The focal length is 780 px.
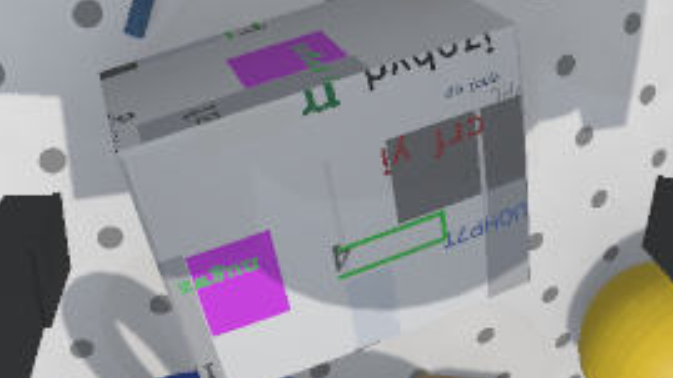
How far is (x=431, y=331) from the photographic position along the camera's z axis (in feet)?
0.614

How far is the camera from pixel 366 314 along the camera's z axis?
0.426 ft

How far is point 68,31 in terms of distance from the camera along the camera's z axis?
0.406 ft

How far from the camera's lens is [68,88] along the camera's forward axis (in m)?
0.128

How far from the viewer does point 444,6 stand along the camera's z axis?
0.125 m

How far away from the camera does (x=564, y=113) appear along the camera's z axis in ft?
0.555
